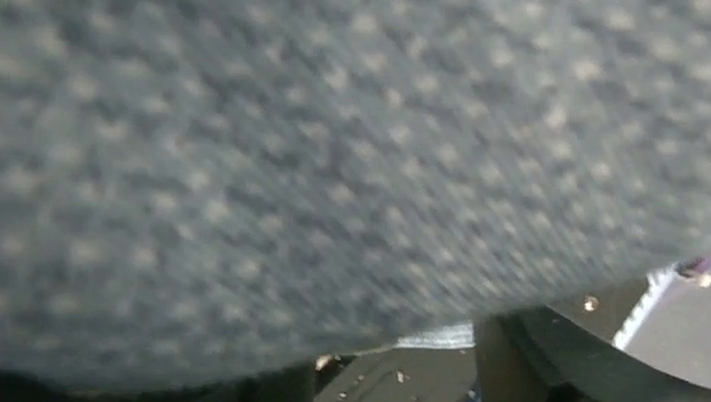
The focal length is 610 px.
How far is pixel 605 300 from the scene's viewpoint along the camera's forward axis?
0.323 metres

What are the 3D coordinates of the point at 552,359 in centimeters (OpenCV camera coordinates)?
(2.8, 2.2, 8.3)

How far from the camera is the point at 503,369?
0.326 ft

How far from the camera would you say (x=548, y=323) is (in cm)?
9.9

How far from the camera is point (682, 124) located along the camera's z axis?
0.064m

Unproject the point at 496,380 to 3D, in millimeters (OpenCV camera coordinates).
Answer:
(25, 32, 106)

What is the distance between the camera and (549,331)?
0.095 m

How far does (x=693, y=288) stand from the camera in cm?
38.8

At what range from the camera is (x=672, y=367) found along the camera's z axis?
376 mm

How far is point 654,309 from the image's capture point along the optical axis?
14.14 inches

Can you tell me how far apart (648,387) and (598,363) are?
0.011 metres

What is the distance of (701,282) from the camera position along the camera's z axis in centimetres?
39.0

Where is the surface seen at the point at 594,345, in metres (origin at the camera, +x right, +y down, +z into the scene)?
(0.036, 0.022, 0.089)
